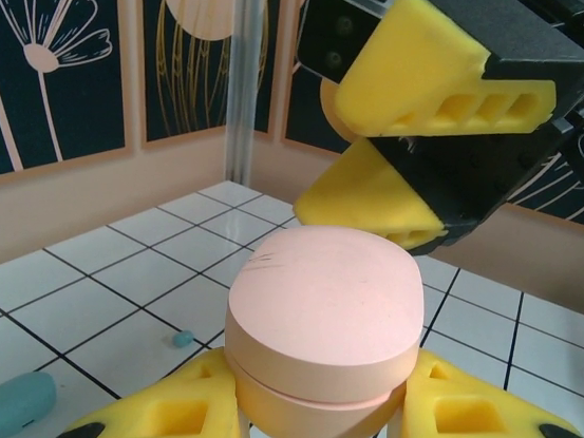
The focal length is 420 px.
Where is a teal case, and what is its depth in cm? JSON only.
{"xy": [14, 404], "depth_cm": 33.8}
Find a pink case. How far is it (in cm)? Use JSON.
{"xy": [320, 320], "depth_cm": 7.3}
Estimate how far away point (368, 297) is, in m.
0.08
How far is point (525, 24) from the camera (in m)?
0.12
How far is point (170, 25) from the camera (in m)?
0.66
